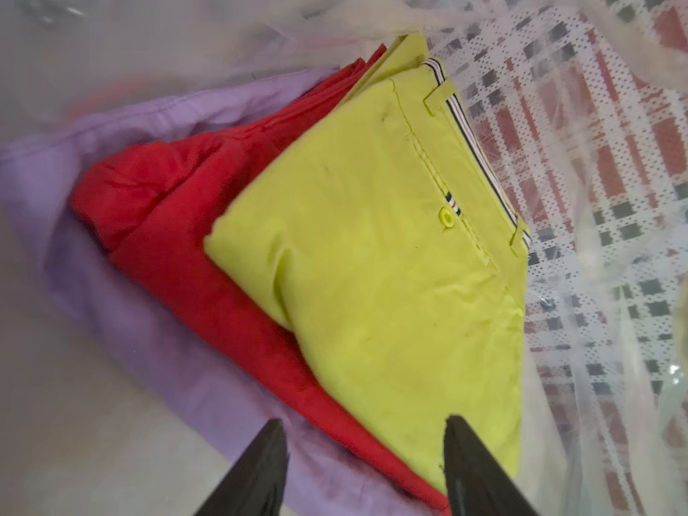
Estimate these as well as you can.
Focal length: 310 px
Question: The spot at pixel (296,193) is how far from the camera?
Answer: 5.6 inches.

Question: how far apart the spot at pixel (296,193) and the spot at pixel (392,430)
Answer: 4.7 inches.

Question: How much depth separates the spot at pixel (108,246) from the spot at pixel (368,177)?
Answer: 2.5 inches.

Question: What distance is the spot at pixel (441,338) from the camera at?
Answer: 7.9 inches.

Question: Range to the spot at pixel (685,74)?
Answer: 14.3 inches.

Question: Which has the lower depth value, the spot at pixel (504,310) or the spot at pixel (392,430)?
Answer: The spot at pixel (392,430).

